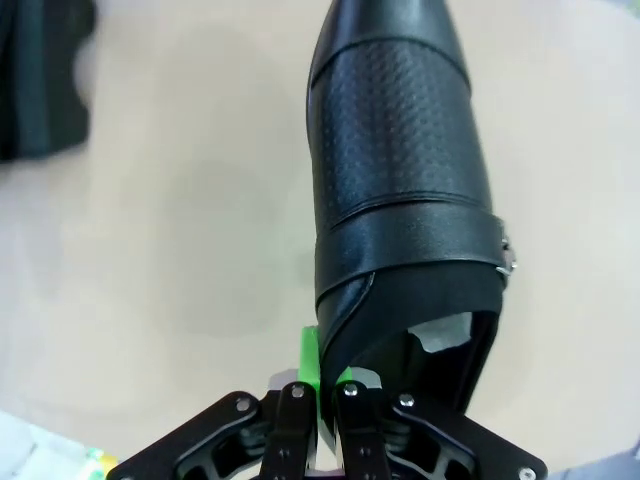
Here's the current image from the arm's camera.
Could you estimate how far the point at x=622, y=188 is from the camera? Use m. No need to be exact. 0.28
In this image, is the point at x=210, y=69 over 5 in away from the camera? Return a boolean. true
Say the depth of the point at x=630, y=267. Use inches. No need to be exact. 11
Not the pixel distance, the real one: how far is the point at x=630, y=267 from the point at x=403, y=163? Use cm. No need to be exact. 36
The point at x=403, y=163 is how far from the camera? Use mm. 111
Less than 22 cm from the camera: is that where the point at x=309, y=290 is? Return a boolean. false
